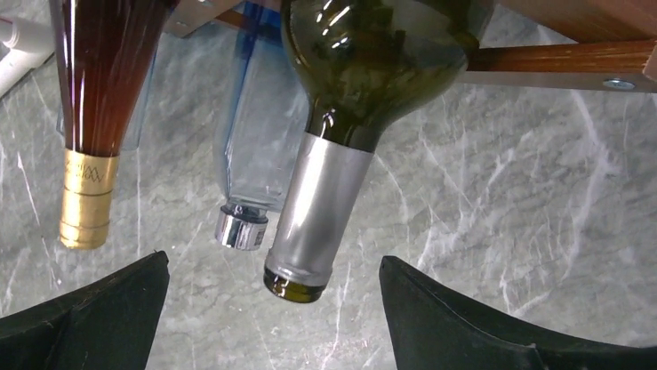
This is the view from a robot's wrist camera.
(1) If I poke the right side of the amber bottle near <103, 71>, as seen in the image, does it move closer to the dark green wine bottle near <365, 53>?
Solution: no
(2) When the wrist drifts left in the image from above the amber bottle near <103, 71>, is it going away from or toward the dark green wine bottle near <365, 53>?
Solution: away from
(3) If the gripper always grabs whichever remaining object is closest to the camera, would it grab the dark green wine bottle near <365, 53> later than the amber bottle near <103, 71>?
Solution: no
